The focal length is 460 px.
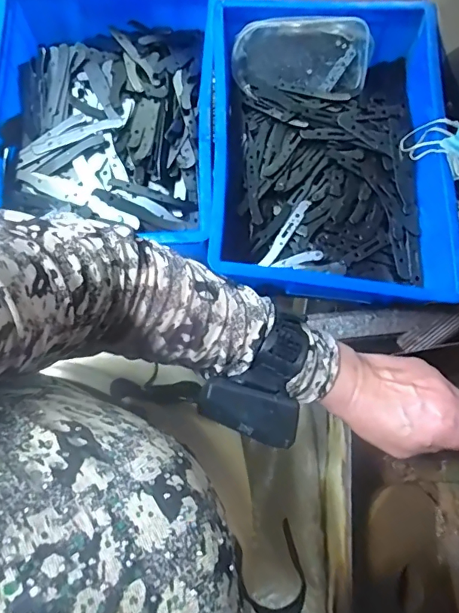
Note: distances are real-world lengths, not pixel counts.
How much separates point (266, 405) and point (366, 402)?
0.087 meters

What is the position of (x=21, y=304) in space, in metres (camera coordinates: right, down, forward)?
(-0.094, -0.002, 0.209)

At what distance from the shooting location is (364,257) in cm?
60.8

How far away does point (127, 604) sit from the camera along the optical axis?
6.94 inches

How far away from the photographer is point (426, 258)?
1.899 ft

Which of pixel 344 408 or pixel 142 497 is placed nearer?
pixel 142 497

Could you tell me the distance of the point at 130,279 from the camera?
0.279 meters

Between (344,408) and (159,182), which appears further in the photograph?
(159,182)

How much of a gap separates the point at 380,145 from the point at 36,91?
19.08 inches

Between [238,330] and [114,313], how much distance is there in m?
0.087

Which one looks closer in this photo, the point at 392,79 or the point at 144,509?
the point at 144,509

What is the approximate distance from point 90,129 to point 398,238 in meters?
0.437

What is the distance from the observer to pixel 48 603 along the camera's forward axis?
0.158m

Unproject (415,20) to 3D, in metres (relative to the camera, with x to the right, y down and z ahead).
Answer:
(0.262, -0.401, 0.599)

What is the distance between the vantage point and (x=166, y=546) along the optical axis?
19.3 centimetres

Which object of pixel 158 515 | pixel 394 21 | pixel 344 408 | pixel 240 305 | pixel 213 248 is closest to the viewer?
pixel 158 515

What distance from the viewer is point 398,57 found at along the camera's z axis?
666 mm

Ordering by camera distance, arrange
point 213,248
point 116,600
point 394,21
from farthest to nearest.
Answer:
point 394,21, point 213,248, point 116,600

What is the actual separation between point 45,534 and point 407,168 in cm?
60.4

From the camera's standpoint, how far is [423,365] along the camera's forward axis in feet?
1.290

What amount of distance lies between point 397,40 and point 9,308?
0.683 meters

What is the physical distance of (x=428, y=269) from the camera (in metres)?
0.570

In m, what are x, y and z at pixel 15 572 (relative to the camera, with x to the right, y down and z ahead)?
(-0.067, 0.082, 0.154)
